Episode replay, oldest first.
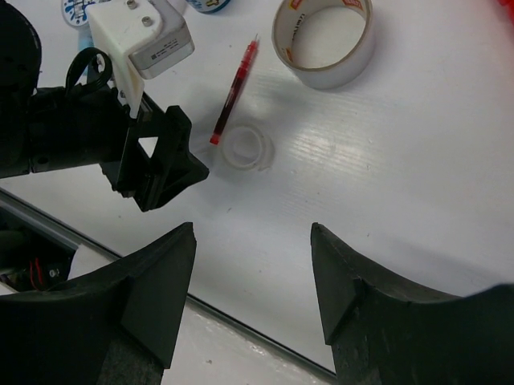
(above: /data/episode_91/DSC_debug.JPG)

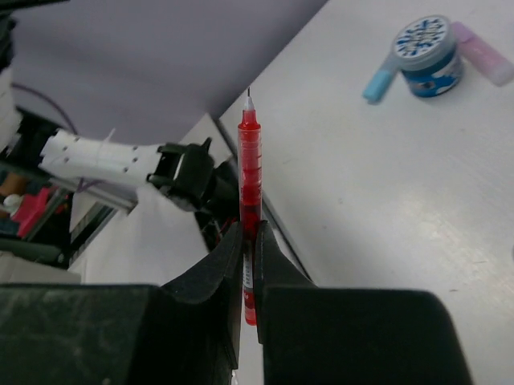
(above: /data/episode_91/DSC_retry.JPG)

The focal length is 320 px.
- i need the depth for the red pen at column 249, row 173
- around 12.8 centimeters
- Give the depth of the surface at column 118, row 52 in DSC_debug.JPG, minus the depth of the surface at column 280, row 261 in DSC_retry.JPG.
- 8.4 centimeters
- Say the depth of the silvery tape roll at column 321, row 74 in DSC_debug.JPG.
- around 26.3 centimeters
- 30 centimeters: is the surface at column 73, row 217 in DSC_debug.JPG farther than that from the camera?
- yep
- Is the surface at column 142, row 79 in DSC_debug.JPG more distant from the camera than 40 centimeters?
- nope
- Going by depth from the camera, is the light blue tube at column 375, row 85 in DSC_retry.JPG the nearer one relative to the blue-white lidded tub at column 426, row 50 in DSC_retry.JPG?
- nope
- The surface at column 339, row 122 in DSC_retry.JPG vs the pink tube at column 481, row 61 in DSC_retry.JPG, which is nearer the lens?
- the pink tube at column 481, row 61 in DSC_retry.JPG
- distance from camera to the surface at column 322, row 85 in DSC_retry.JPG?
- around 53.5 centimeters
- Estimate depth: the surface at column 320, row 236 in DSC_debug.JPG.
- around 12.4 centimeters
